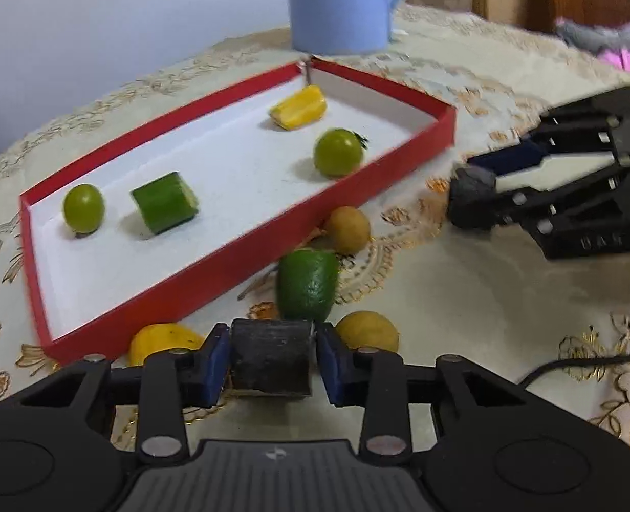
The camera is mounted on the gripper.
Q: I need the actual distance from pixel x=514, y=61 to pixel x=93, y=66, not the on-screen one. I need it in mm. Leave out the unit.
A: 1060
Q: I need the actual distance from pixel x=520, y=237 to pixel x=525, y=34, not the on-screen one. I need it in mm. Leave out the unit.
A: 628
Q: I need the actual distance from pixel x=51, y=352 to pixel x=450, y=501, not the on-screen one. I need it in mm. Leave out the unit.
A: 174
Q: What is the distance between the camera and pixel x=525, y=34 in mm? Leave out the unit.
A: 583
Q: What is the depth value of pixel x=520, y=237 in mm? Leave out the unit.
A: 221
Q: Compared with pixel x=514, y=61, is pixel x=253, y=169 farther from the camera? (Y/N)
A: N
